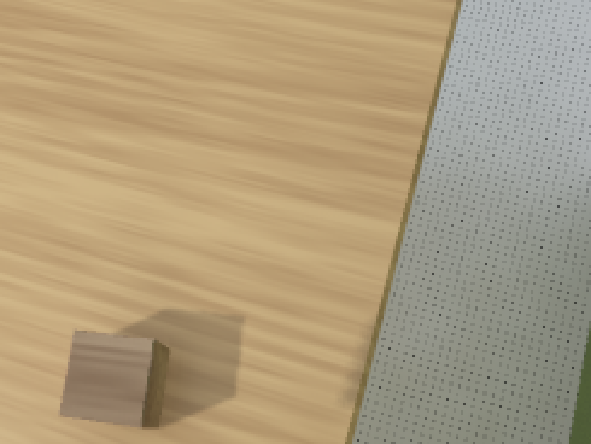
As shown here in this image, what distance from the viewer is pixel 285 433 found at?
195 millimetres

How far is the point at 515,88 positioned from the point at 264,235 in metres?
0.837

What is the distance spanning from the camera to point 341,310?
0.206 m

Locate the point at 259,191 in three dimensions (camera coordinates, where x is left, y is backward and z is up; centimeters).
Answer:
(1.2, -21.7, 1.0)

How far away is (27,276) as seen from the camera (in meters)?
0.209

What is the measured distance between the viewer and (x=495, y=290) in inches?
35.11

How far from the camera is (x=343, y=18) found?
0.235m

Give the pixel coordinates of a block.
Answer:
(114, 380)

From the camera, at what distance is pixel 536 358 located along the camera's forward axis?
86.8cm

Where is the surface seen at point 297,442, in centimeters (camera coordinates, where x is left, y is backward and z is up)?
(0.0, -19.5, -6.3)

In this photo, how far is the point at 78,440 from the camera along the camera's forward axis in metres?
0.194

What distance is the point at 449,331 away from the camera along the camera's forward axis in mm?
877
